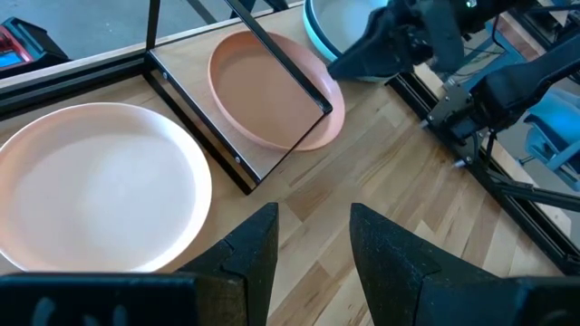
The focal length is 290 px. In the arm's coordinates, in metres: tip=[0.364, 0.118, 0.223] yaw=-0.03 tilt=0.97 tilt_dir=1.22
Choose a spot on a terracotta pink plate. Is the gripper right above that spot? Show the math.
Terracotta pink plate: at (266, 105)
Going straight down, the gripper lands at: (202, 296)
Offset right in the picture ~ 0.036 m
Offset up in the picture ~ 0.223 m
Picture right, in the arm's axes = (cos(yaw), sin(yaw)) = (cos(-0.03), sin(-0.03)) = (1.000, -0.030)
Picture up, in the arm's axes = (-sin(yaw), cos(yaw)) = (0.030, 1.000)
Move = offset right * picture right + offset up * picture up = 0.036 * (1.000, -0.030) + 0.223 * (0.030, 1.000) = (0.043, 0.222) m
Goal = tip + move = (0.364, 0.118) + (0.043, 0.222) = (0.407, 0.340) m
Distance to move = sqrt(0.043**2 + 0.222**2) = 0.226 m
Lined up (within 0.02 m)? 0.226 >= 0.02, so no
